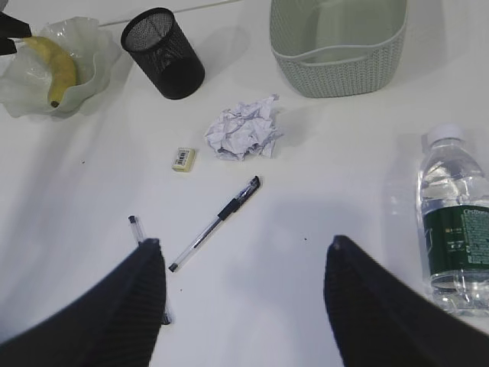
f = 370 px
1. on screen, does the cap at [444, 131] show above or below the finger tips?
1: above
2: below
1
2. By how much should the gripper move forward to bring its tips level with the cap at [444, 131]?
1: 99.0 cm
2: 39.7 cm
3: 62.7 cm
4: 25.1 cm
4
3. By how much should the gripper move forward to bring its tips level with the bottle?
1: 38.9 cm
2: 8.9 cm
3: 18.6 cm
3
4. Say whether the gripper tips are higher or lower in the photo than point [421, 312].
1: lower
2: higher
2
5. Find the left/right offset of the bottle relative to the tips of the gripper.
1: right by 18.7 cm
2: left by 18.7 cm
1
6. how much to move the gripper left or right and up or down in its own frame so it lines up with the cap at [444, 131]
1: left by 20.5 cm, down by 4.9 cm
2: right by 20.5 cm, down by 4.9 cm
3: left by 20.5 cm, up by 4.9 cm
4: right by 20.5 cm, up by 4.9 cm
2
